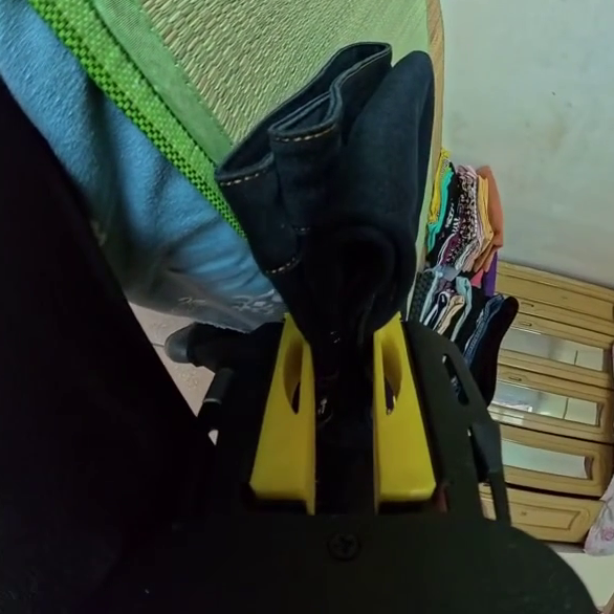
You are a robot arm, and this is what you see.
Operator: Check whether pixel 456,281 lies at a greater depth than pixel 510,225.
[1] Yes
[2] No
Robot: 2
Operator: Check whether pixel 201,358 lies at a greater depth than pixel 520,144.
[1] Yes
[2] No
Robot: 2
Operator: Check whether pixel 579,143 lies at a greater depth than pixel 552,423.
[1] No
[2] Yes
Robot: 1
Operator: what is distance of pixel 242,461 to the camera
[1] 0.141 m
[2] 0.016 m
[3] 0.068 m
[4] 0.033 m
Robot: 3
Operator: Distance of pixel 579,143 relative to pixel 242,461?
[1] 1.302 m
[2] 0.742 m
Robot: 1
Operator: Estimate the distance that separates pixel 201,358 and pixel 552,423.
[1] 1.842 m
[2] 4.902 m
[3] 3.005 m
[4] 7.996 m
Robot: 1
